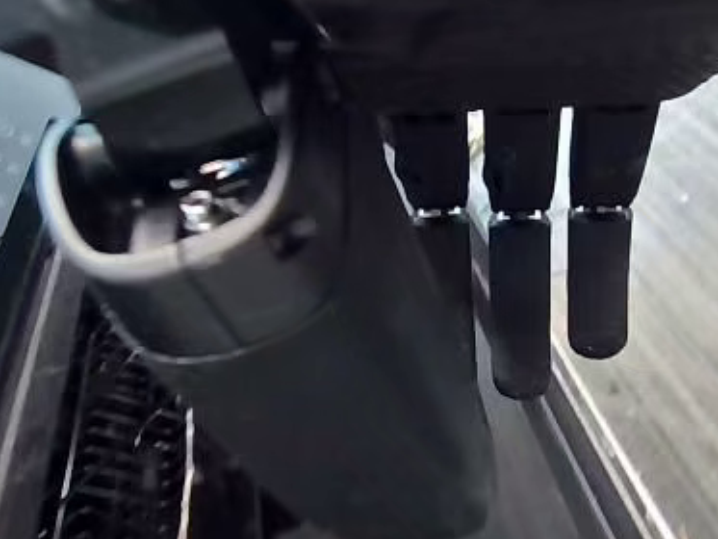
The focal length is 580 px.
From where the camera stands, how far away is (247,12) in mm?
51

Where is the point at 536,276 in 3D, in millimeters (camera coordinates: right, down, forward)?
(42, 2, 133)

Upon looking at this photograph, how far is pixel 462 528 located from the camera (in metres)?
0.092

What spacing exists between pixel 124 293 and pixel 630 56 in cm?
5.5

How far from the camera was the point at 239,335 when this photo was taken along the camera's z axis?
5.9 cm

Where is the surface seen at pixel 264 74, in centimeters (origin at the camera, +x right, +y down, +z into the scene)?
(-0.8, -1.7, 5.4)

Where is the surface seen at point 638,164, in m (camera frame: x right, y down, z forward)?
(0.060, -0.023, 0.117)

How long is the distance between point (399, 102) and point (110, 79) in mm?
29

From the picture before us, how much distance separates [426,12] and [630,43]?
0.021 metres

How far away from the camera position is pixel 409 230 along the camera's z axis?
0.075m

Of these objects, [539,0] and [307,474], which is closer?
[539,0]

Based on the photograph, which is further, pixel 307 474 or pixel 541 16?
pixel 307 474

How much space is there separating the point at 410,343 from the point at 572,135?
6.9 cm

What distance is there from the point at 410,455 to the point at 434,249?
2.23 inches

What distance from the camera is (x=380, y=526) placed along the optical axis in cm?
8.4

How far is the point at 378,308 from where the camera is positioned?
0.067m

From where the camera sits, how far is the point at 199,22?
5.0 cm

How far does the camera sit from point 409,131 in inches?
4.45

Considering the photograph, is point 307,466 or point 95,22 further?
point 307,466

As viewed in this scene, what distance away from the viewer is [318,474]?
0.074m
